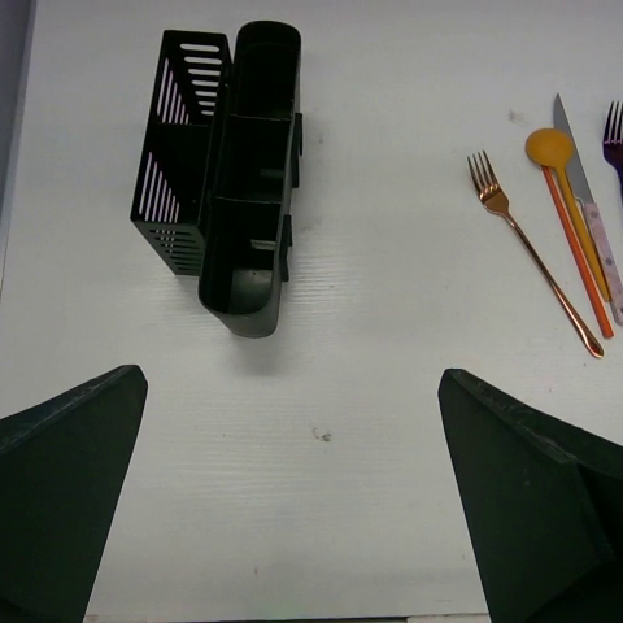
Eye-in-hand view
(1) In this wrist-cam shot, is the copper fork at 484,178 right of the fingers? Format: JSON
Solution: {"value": true}
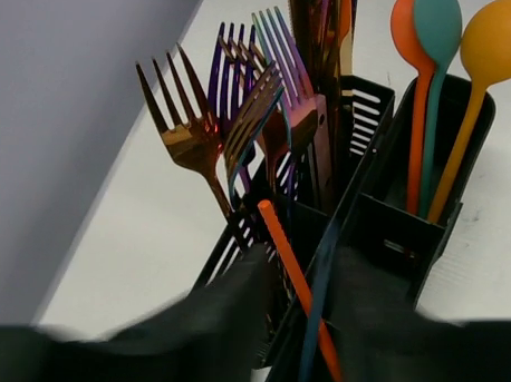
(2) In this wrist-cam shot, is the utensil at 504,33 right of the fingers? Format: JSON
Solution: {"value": true}
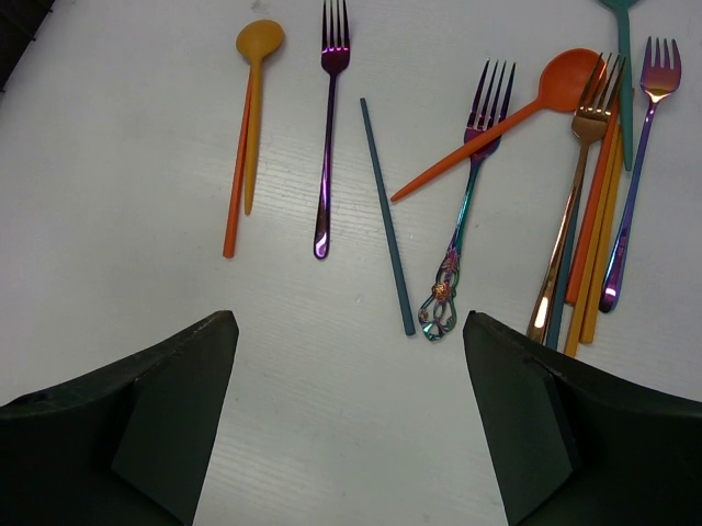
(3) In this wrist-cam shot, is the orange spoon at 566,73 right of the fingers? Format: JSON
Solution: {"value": true}
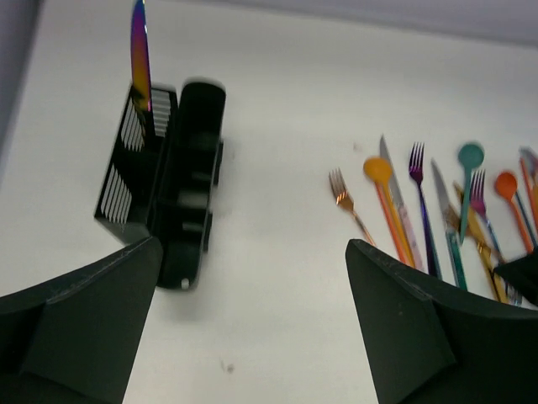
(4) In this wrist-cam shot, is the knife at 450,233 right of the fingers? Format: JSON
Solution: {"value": true}
